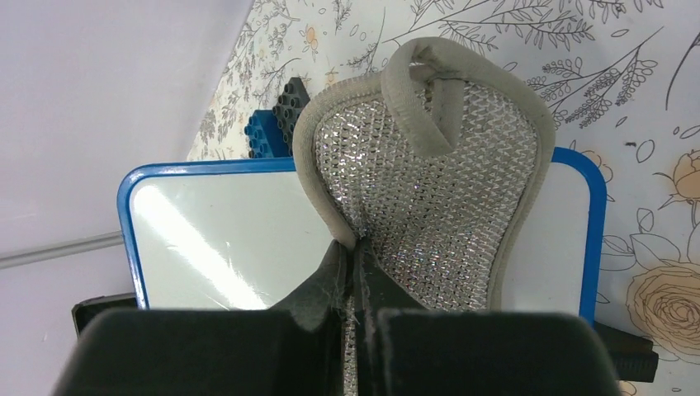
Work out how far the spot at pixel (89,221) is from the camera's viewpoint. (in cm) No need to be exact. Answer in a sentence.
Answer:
Along the camera's viewing axis, the spot at pixel (89,221) is 80 cm out.
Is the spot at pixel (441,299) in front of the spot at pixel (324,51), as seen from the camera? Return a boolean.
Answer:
true
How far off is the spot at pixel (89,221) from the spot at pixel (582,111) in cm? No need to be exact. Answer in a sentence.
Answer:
The straight-line distance between the spot at pixel (582,111) and the spot at pixel (89,221) is 95 cm.
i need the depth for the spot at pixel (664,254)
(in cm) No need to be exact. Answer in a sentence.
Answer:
The picture puts the spot at pixel (664,254) at a depth of 15 cm.
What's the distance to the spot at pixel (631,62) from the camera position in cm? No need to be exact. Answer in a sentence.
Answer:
The z-distance from the camera to the spot at pixel (631,62) is 15 cm.
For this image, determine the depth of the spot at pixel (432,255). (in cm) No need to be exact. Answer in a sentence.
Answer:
By my estimate, the spot at pixel (432,255) is 14 cm from the camera.
